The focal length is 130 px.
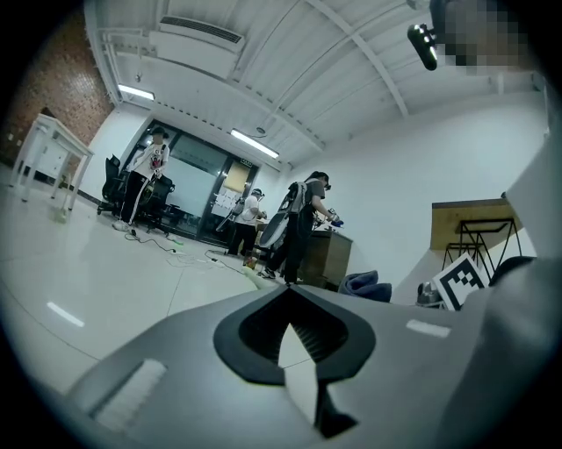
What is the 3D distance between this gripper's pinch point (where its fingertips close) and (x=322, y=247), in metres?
1.422

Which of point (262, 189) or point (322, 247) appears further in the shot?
point (262, 189)

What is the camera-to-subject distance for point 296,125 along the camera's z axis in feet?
7.611

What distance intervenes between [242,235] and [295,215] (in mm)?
1383

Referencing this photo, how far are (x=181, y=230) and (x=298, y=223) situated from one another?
2926mm

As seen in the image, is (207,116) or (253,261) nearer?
(253,261)

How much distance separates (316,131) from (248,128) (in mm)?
1610

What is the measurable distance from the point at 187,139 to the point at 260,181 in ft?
7.829

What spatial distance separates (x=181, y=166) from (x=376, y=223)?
4.228 m

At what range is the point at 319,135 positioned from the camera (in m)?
2.551

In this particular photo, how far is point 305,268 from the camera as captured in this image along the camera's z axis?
1547 millimetres

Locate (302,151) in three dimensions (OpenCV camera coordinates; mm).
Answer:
(455, -1805, 3113)

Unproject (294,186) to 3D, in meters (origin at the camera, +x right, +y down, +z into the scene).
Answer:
(0.118, -0.421, 1.517)

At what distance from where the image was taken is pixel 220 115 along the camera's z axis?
7.970 ft

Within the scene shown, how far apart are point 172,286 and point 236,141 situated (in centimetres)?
368.4

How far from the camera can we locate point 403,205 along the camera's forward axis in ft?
3.997

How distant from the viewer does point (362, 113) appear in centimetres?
172.8

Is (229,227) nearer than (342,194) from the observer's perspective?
No

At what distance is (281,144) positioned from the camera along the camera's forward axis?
3.069m

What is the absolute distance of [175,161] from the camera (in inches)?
103.91

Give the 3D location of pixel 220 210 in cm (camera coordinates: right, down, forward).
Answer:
(-166.5, -29.6, 326.2)

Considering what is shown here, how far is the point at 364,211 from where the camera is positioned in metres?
1.620

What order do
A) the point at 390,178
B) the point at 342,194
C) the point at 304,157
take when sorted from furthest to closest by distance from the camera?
1. the point at 304,157
2. the point at 342,194
3. the point at 390,178

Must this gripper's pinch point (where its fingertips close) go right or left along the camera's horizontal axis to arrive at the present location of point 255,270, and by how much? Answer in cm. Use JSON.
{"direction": "left", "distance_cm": 42.7}

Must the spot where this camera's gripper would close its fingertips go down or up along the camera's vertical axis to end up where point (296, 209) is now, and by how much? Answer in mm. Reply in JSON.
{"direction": "up", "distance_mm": 196}

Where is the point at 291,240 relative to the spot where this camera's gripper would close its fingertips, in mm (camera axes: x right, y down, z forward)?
(67, 160, 1391)

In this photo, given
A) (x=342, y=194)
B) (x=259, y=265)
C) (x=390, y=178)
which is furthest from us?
(x=259, y=265)
